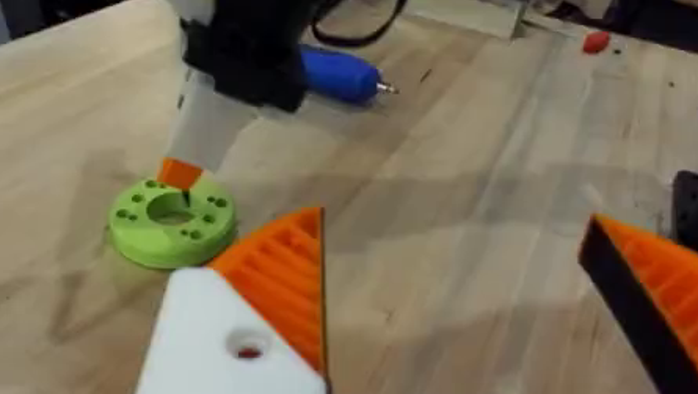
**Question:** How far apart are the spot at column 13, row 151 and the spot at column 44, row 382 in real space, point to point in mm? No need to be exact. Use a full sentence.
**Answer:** The estimated distance from the spot at column 44, row 382 to the spot at column 13, row 151 is 247 mm.

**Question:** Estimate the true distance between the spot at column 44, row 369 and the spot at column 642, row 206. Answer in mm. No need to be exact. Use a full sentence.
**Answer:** The segment joining the spot at column 44, row 369 and the spot at column 642, row 206 has a length of 494 mm.

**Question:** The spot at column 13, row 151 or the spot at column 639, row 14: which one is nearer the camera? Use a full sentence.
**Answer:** Of the spot at column 639, row 14 and the spot at column 13, row 151, the one nearer the lens is the spot at column 13, row 151.

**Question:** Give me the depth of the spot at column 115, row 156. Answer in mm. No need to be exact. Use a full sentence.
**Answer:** The scene depth at the spot at column 115, row 156 is 485 mm.

